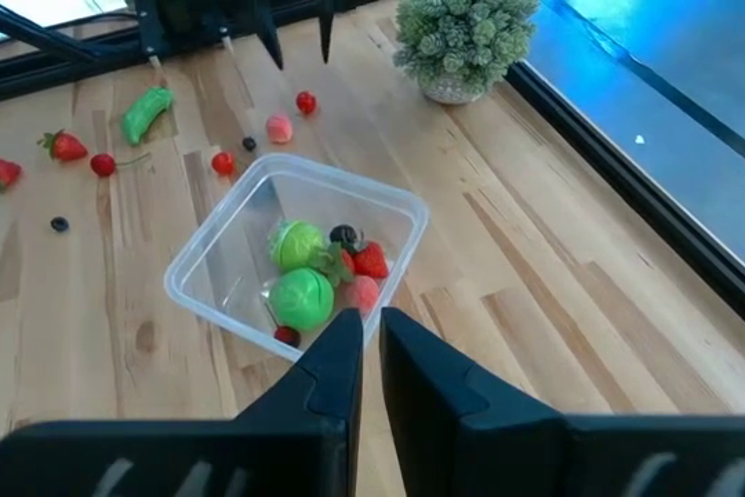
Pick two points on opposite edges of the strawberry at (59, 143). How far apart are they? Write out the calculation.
True span: about 4.7 cm
Edges: (49, 132), (76, 160)
Span in the image = sqrt((76 - 49)^2 + (160 - 132)^2) = 39 px
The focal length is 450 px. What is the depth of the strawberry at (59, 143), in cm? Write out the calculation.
Distance from the camera = focal length * true span / span in the image = 450 * 4.7 / 39 = 54.2 cm
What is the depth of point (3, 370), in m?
0.391
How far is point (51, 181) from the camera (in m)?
0.529
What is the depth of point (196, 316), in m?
0.408
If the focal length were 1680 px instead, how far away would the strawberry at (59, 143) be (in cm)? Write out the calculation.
Distance from the camera = focal length * true span / span in the image = 1680 * 4.7 / 39 = 202.5 cm
